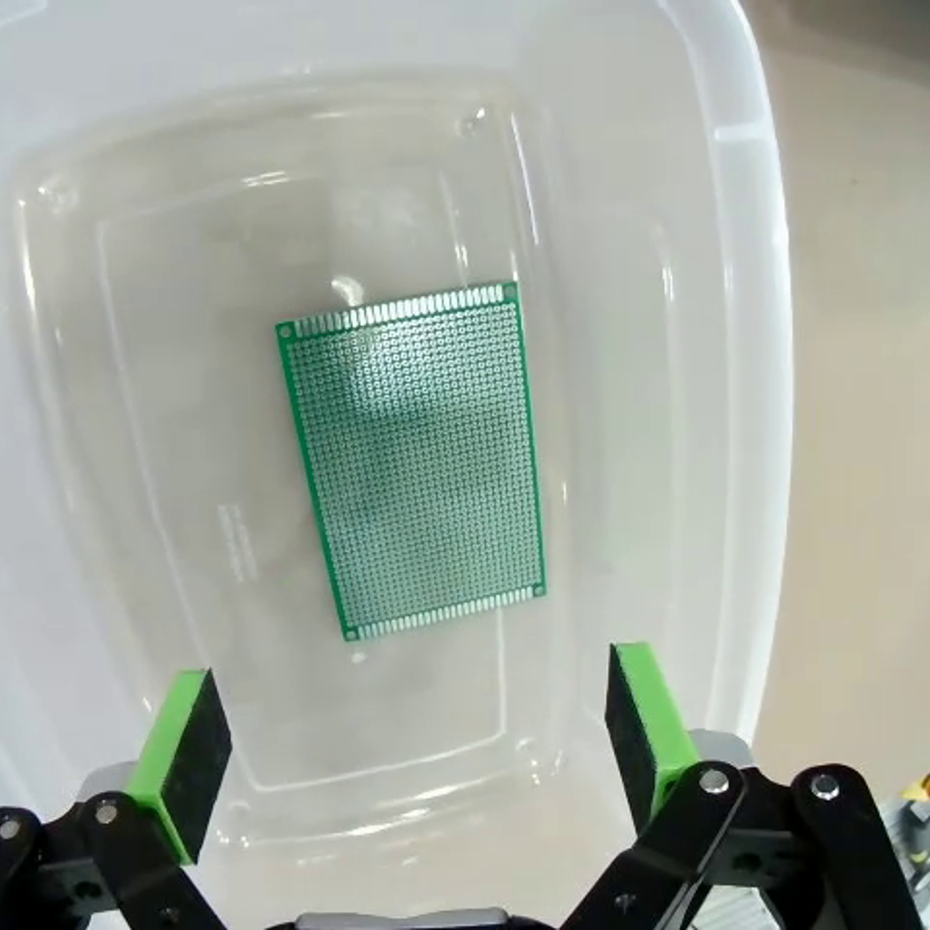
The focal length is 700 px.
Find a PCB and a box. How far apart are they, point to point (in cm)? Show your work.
PCB: at (417, 464), depth ≈ 24.2 cm
Box: at (746, 291), depth ≈ 14.0 cm
Difference in the image plane ≈ 7.9 cm
Depth difference = 24.2 - 14.0 = 10.2 cm
Distance = √(difference in the image plane² + depth difference²) = √(7.9² + 10.2²) = 12.9 cm
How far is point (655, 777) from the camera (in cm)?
9.7
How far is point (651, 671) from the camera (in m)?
0.12
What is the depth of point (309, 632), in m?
0.26
